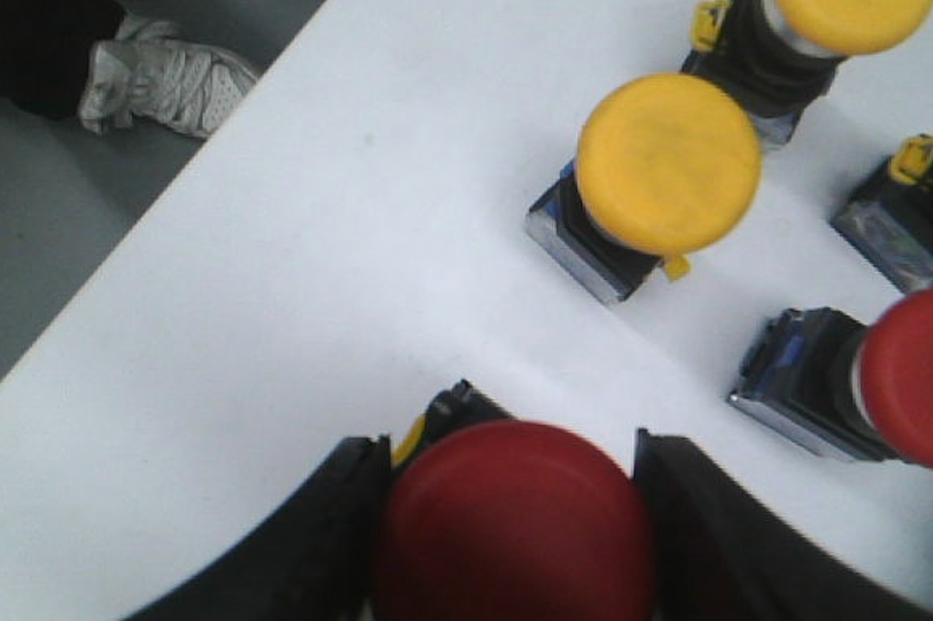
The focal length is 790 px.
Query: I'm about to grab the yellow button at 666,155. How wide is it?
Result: approx. 37 mm
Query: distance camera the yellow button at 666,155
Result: approx. 161 mm
